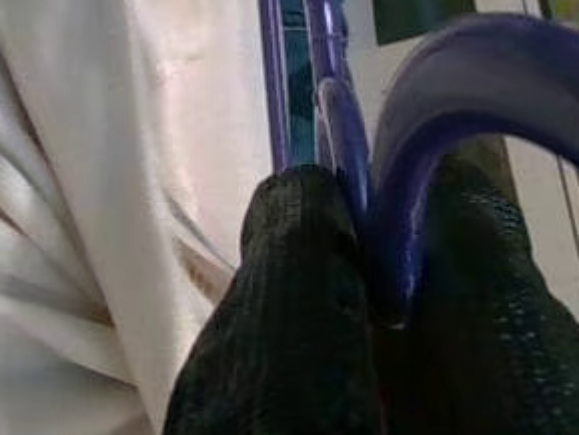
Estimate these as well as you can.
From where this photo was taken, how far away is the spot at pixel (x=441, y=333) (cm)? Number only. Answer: 6.6
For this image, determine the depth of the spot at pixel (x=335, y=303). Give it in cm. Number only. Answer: 6.8
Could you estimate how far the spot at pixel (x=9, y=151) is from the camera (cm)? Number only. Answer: 23.7
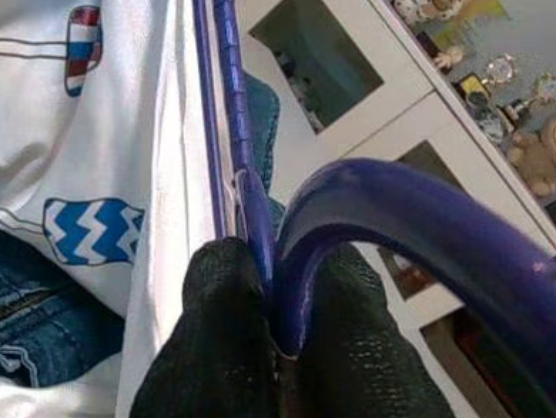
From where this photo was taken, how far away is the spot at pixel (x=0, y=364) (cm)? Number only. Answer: 25.4
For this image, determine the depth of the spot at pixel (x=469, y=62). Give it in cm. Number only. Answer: 133.2
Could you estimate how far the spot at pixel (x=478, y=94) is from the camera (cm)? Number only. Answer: 113.7
